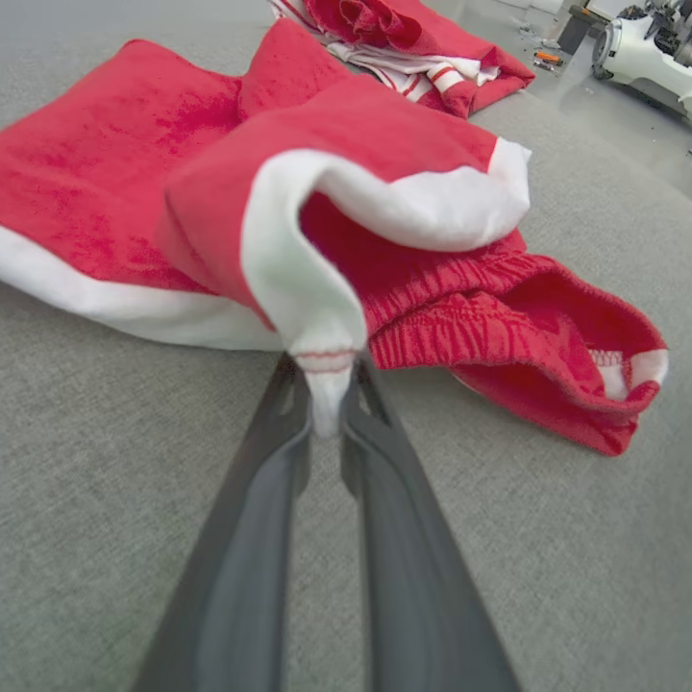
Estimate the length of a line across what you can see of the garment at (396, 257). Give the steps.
Real size ≈ 25.2 cm
Edges: (7, 129), (664, 345)
Size in pixels = √((664 - 7)² + (345 - 129)²) = 692 px
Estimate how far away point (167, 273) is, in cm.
14.2
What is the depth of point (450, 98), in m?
0.320
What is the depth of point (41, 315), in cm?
14.1
